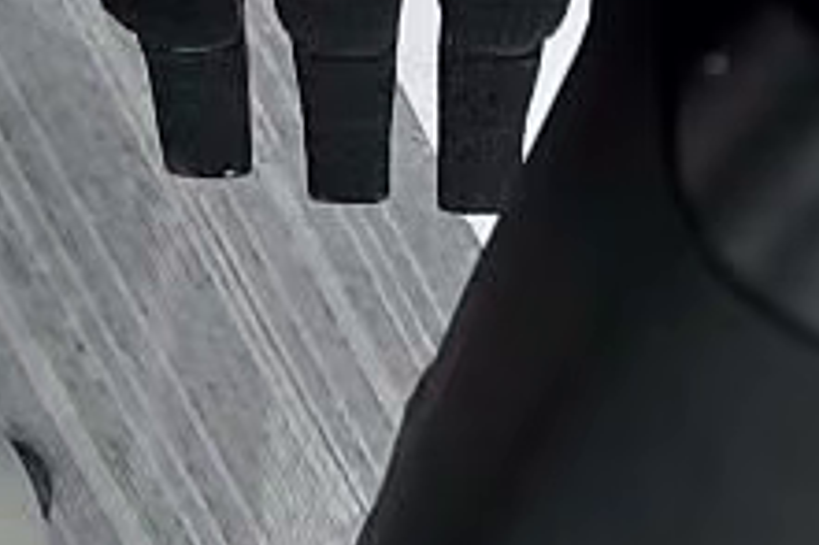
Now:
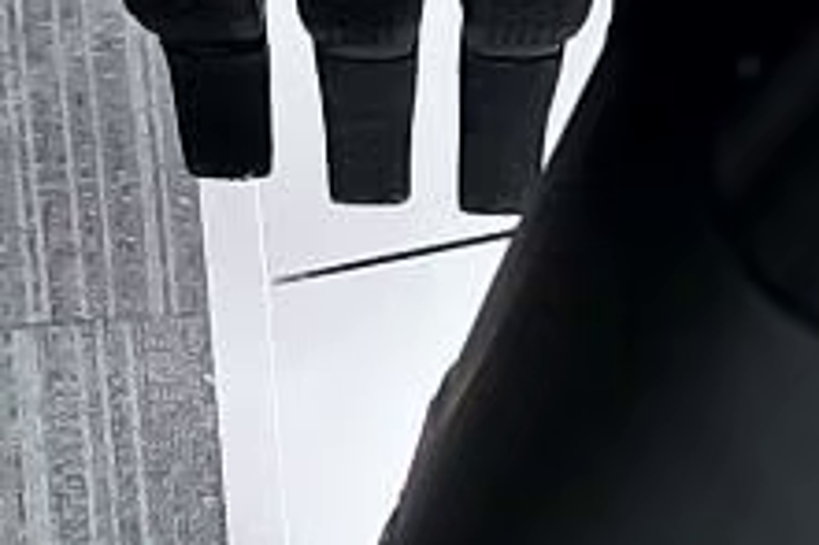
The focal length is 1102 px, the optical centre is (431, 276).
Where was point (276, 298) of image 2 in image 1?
hidden
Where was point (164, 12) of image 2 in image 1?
on the gripper
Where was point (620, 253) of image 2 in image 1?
on the gripper
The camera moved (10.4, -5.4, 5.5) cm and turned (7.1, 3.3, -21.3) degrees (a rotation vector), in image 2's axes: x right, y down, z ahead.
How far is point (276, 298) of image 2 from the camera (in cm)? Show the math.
Same point in image 1: hidden, so can't triangulate
Depth ≈ 55.0 cm
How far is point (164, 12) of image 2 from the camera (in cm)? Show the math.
Same point in image 1: it moves with the camera, so can't triangulate
Depth ≈ 12.4 cm
